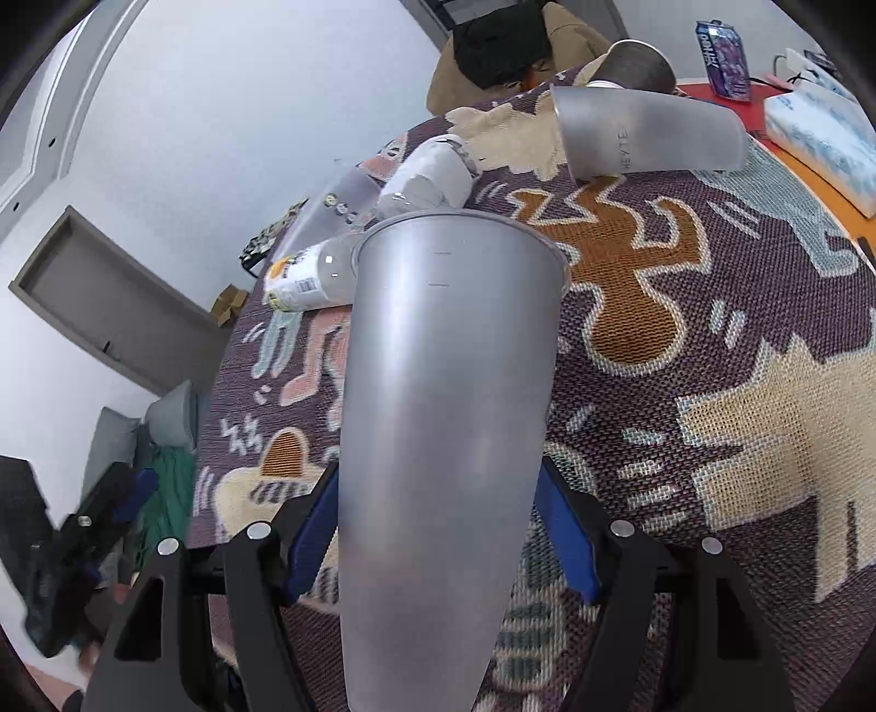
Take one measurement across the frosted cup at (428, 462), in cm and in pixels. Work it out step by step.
Physical size ≈ 6.0 cm
Opposite edges: (341, 456), (538, 470)
Size in the image = √((538 - 341)² + (470 - 456)²) = 197 px
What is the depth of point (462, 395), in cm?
8.6
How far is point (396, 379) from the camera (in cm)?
9.0
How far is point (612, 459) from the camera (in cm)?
13.4
